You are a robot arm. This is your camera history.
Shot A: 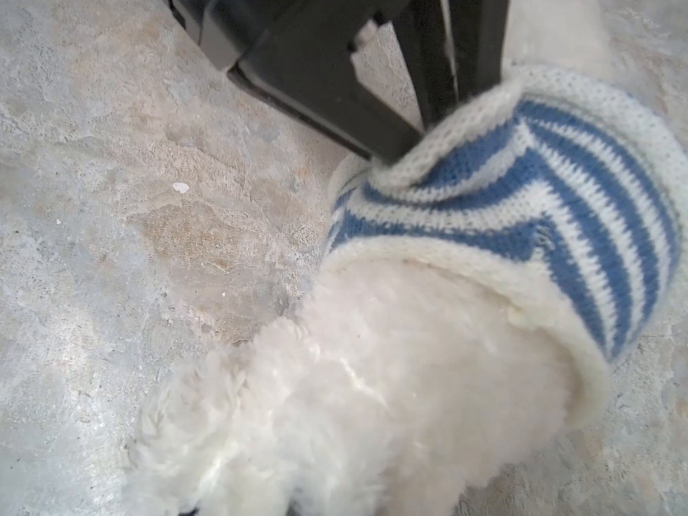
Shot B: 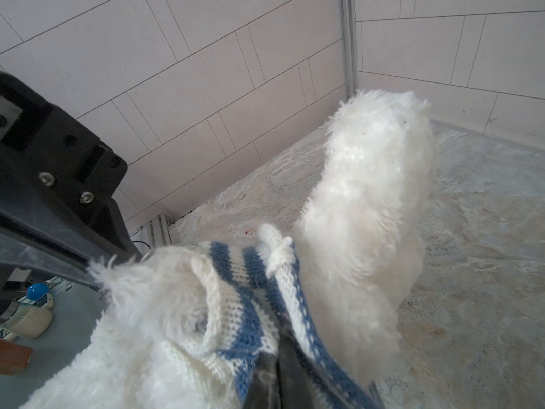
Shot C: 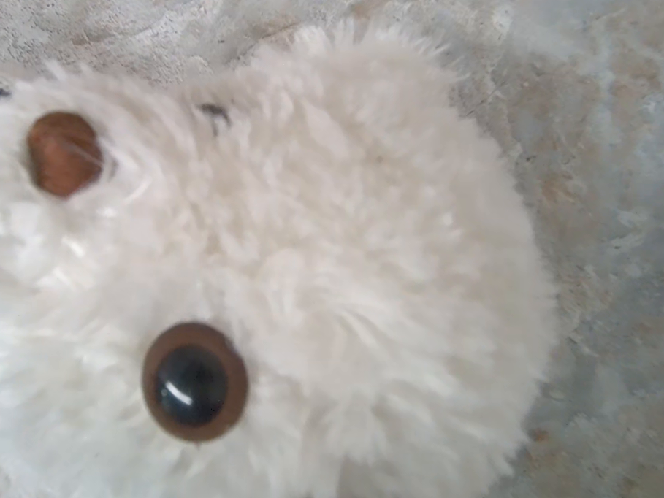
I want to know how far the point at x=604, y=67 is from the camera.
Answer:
About 8.0 inches.
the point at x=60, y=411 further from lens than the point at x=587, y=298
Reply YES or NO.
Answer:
NO.
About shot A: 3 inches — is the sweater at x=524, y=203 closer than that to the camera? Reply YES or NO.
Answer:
NO.
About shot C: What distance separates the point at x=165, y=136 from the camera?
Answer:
About 3.0 inches.
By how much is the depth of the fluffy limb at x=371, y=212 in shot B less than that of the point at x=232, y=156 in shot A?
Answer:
4.3 inches.
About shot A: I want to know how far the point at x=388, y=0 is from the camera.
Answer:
About 3.1 inches.
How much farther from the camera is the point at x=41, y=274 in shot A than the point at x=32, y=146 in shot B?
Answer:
2.4 inches.
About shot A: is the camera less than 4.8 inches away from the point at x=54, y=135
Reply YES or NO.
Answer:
NO.
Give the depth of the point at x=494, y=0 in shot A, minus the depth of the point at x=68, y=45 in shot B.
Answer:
-15.3 inches.
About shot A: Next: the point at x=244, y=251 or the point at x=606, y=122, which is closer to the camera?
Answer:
The point at x=606, y=122.
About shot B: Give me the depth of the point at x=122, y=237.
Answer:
About 4.8 inches.
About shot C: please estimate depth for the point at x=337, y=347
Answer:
About 2.9 inches.
